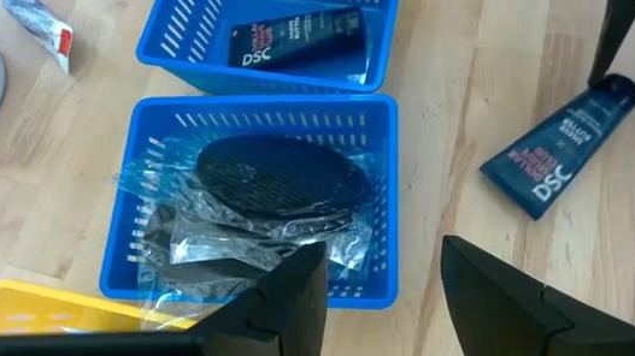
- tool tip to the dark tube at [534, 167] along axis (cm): 13
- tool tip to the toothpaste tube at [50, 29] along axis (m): 0.21
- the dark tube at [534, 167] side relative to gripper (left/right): right
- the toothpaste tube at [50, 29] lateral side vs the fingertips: left
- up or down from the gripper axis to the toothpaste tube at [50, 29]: up
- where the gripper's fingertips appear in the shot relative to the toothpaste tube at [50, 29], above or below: below
